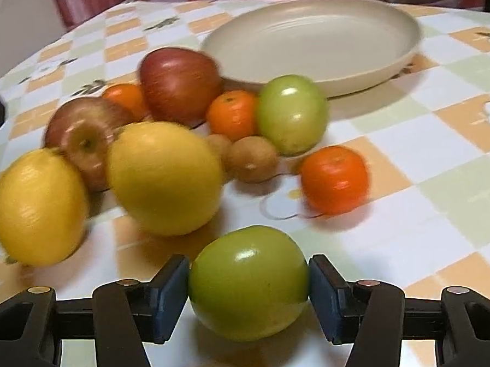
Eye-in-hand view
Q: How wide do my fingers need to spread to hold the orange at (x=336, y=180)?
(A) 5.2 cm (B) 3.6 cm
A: B
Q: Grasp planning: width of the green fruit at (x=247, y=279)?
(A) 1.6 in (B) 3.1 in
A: A
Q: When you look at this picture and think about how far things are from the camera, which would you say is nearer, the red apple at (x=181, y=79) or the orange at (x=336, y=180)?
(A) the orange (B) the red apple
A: A
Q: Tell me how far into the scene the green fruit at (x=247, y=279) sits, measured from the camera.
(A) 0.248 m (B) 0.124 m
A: B
